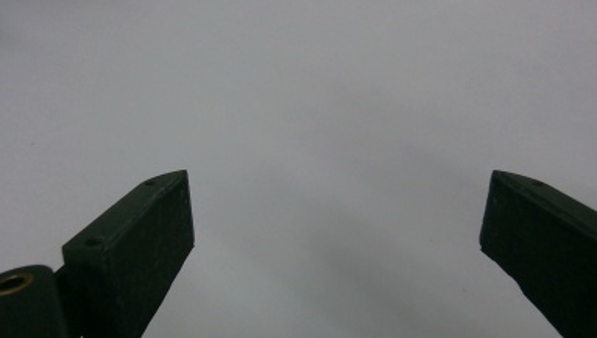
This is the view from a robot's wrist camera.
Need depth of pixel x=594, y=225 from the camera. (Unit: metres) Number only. 0.066
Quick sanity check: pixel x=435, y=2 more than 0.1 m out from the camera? yep
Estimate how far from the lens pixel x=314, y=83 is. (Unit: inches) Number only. 8.3
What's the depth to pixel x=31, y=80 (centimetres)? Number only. 21.1
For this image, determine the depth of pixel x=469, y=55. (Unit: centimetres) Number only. 22.3
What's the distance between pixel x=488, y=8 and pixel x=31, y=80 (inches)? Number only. 12.5
